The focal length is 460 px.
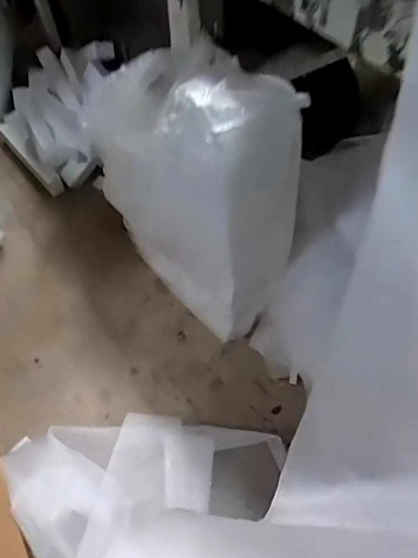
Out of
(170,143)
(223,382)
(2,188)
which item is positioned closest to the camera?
(170,143)

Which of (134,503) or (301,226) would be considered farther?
(301,226)

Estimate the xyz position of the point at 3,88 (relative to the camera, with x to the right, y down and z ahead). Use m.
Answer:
(-0.743, -0.686, 1.650)

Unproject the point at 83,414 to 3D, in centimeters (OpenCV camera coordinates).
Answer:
(-28.8, 30.9, 103.7)

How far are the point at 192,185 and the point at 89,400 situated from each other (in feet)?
1.829

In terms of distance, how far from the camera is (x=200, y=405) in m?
1.041

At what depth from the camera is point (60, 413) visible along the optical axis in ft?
3.410

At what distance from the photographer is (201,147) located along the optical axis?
75.7 cm

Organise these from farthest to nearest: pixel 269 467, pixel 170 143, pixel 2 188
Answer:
pixel 2 188 → pixel 269 467 → pixel 170 143

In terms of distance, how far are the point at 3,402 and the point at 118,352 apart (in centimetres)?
28.6

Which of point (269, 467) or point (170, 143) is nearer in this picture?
point (170, 143)

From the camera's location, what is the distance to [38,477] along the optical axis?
0.845m

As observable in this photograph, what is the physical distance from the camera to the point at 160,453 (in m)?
0.927

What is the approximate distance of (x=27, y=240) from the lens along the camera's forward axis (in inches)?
53.83

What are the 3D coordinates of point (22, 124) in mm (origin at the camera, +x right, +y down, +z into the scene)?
(-655, -542, 1600)

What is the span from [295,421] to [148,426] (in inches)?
12.77

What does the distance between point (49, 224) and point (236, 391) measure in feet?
2.740

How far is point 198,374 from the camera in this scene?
1067 millimetres

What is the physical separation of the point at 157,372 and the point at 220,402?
16.2cm

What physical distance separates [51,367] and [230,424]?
45.5 cm

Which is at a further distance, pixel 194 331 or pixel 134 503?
pixel 194 331

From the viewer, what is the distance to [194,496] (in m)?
0.881

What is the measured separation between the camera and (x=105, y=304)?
1.187 m
